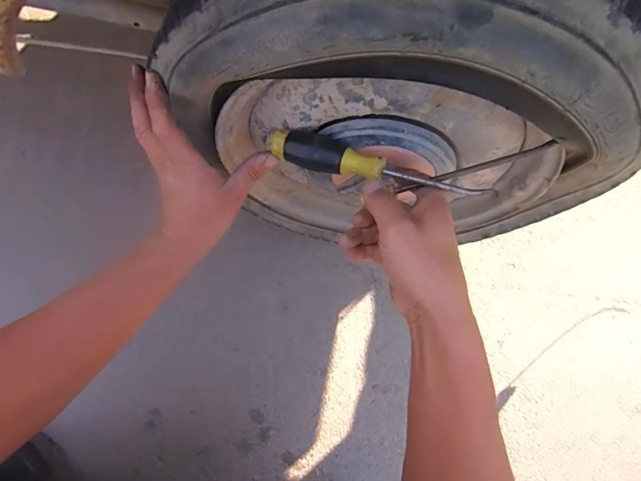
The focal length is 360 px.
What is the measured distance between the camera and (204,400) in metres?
0.57

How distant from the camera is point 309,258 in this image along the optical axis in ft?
2.06

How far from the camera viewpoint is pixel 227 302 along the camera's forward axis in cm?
60.8

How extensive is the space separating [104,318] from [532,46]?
362 mm

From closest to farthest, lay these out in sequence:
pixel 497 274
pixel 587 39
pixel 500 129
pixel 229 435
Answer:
1. pixel 587 39
2. pixel 500 129
3. pixel 229 435
4. pixel 497 274

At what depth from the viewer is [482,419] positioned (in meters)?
0.23

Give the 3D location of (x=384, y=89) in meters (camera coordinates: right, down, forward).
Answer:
(0.049, -0.115, 0.272)

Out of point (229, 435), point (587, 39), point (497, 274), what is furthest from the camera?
point (497, 274)

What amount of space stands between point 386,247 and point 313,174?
165 mm

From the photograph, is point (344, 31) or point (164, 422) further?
point (164, 422)

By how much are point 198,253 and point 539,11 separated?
0.997ft

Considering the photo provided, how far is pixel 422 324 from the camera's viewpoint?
0.25 meters

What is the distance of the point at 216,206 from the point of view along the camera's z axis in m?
0.32

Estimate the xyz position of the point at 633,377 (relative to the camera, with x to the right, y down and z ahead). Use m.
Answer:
(0.516, 0.225, 0.587)

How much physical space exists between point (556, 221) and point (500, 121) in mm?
467

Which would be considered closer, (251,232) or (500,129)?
(500,129)

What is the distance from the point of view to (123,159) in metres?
0.67

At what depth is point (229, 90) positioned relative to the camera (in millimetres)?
276

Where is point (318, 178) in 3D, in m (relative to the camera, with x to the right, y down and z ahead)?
(-0.002, -0.069, 0.393)

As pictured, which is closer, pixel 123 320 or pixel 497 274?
pixel 123 320

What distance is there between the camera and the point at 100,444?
551mm

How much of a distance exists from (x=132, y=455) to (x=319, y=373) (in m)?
0.31

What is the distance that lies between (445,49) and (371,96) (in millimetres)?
81
